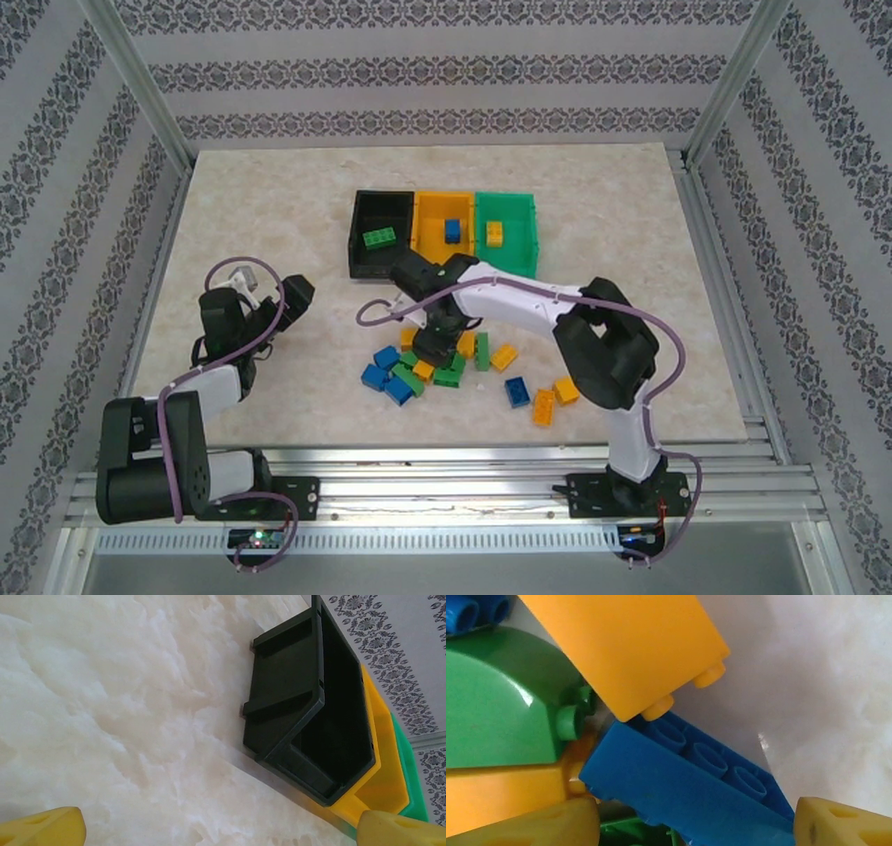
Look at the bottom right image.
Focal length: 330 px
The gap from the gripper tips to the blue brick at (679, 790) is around 1.1 cm.
